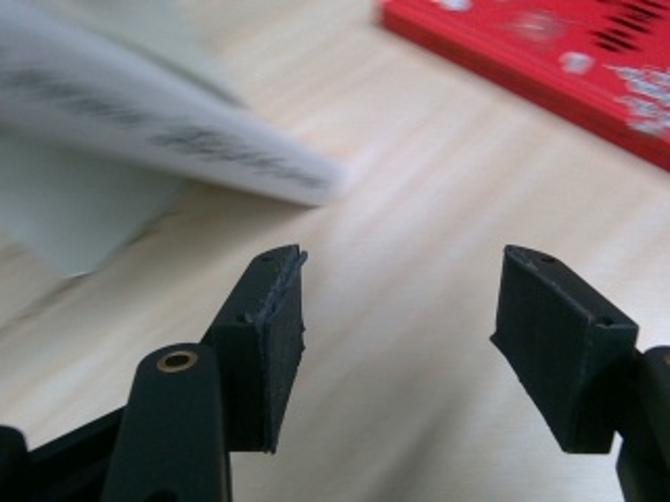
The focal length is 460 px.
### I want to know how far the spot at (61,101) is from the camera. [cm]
7.2 cm

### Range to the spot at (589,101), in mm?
160 mm

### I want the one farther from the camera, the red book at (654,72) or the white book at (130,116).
the red book

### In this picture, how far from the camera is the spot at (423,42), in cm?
19.1 cm

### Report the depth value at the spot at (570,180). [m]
0.155 m

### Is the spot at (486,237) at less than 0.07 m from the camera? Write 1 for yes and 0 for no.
0

